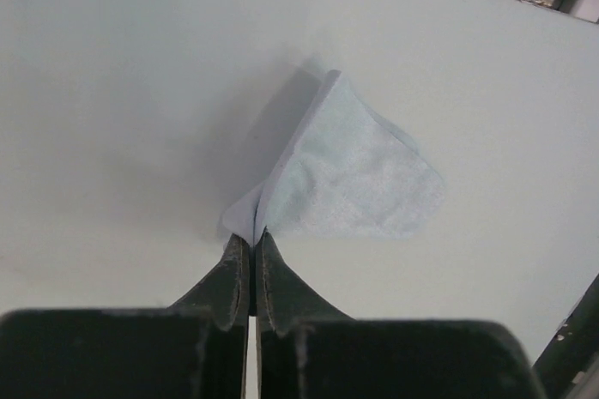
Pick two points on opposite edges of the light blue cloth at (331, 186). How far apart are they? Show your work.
Real size: about 6.2 cm
Endpoints: (283, 151), (401, 237)
Size in the image = sqrt((401 - 283)^2 + (237 - 151)^2) = 146 px
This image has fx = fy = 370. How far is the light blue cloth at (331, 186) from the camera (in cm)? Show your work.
Depth = focal length * real size / size in the image = 370 * 6.2 / 146 = 15.7 cm
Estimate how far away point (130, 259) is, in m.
0.176
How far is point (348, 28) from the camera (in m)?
0.136
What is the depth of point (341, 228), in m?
0.157
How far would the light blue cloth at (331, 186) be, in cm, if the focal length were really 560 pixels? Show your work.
Depth = focal length * real size / size in the image = 560 * 6.2 / 146 = 23.8 cm
